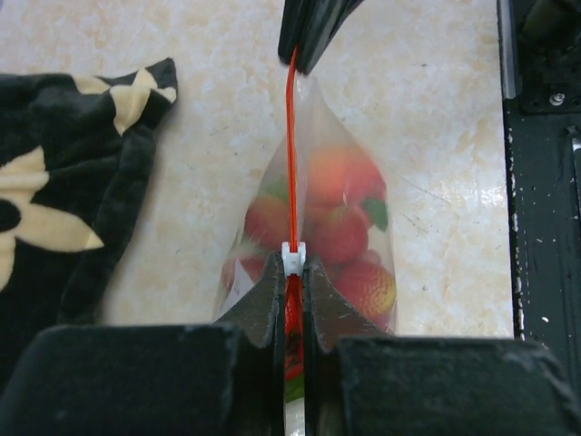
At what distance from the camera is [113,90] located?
37.2 cm

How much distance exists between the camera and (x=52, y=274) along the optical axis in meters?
0.323

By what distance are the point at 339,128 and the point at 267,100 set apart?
10.0 centimetres

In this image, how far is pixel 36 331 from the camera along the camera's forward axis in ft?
1.018

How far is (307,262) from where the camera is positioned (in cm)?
13.7

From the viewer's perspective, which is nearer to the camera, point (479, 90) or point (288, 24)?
point (288, 24)

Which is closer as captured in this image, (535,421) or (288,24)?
(535,421)

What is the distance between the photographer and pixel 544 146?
1.237ft

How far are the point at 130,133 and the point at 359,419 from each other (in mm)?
418

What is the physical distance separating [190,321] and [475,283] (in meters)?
0.305

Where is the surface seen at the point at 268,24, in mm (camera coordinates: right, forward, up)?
(-35, 463, 255)

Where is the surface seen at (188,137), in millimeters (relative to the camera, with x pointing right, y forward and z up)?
(-133, 441, 101)

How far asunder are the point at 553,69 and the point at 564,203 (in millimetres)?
151

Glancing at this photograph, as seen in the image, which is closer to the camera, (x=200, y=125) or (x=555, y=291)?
(x=555, y=291)

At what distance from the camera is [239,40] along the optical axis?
18.24 inches

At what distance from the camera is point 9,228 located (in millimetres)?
291

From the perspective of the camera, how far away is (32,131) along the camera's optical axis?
1.030ft
